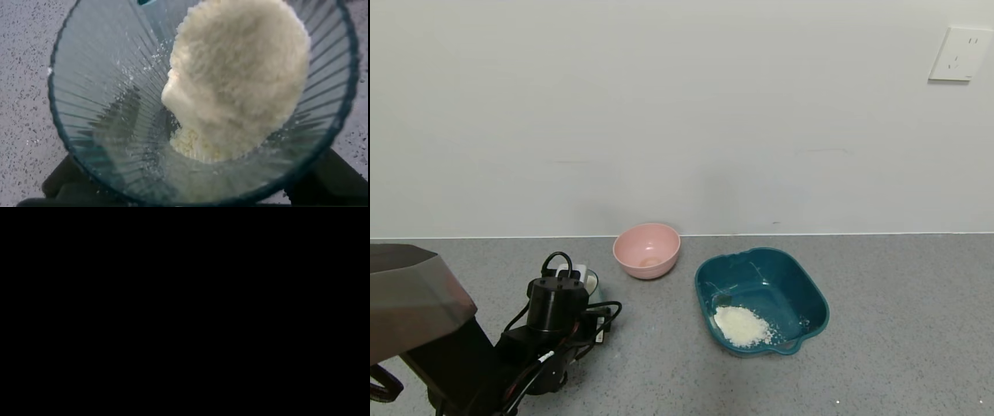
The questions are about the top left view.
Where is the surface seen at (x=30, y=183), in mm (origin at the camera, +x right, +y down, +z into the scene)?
(-139, 76, 170)

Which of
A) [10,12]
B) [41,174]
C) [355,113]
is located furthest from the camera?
[10,12]

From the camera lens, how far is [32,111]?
19.3 cm

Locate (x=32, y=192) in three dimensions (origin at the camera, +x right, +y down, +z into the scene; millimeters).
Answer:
(-134, 82, 168)

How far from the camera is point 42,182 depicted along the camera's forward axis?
0.169m

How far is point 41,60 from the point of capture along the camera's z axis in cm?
20.9

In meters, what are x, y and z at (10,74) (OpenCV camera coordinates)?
(-0.197, -0.033, 0.213)

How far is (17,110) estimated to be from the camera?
197 mm

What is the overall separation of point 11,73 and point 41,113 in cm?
7.5

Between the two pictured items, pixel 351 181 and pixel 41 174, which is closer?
pixel 351 181

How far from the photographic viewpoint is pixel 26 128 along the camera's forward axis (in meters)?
0.188

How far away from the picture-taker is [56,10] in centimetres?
22.6

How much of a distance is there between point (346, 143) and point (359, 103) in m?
0.032

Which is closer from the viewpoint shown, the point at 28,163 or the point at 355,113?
the point at 355,113

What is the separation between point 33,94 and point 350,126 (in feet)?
0.948

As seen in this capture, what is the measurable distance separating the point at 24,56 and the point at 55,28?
4.8 cm

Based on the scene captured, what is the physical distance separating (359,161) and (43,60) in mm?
303

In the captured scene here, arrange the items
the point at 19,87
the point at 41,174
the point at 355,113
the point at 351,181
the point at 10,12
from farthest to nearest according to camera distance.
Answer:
the point at 10,12 → the point at 19,87 → the point at 41,174 → the point at 355,113 → the point at 351,181

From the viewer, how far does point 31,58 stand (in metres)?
0.213

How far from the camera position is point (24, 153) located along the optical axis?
7.11 inches

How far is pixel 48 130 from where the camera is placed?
18.2cm

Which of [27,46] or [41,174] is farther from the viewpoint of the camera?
[27,46]

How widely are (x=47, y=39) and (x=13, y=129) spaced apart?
0.348 ft
